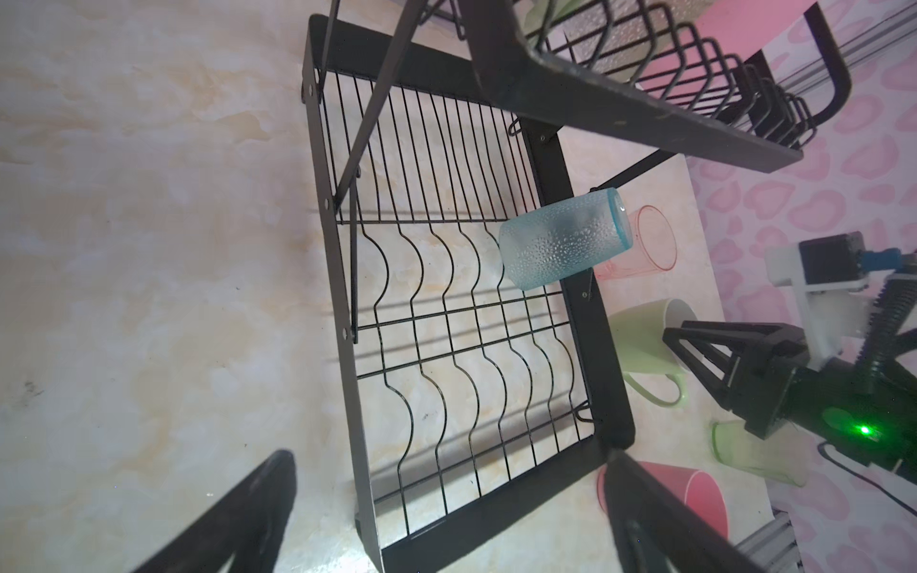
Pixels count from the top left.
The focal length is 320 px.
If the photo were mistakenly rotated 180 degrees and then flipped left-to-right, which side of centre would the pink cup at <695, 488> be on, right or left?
right
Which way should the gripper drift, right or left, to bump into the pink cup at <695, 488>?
right
